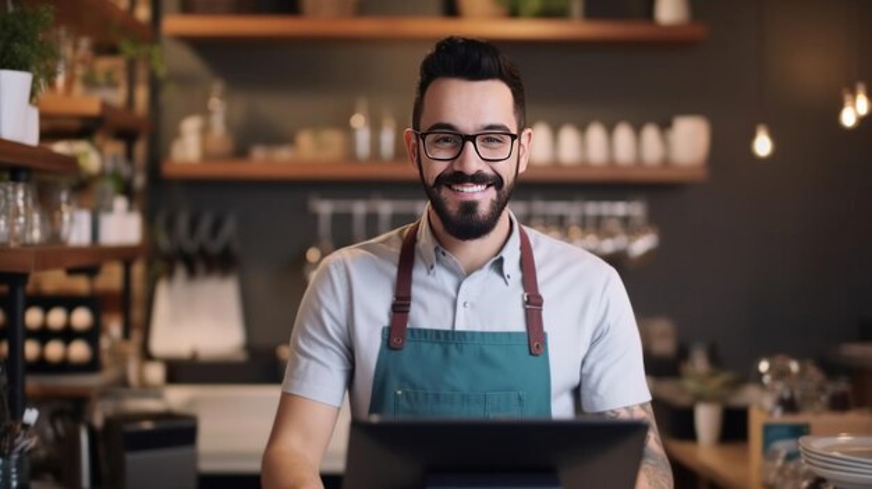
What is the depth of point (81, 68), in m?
4.312
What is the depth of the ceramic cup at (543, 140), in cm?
509.8
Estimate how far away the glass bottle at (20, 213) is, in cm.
302.0
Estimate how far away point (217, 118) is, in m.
5.094
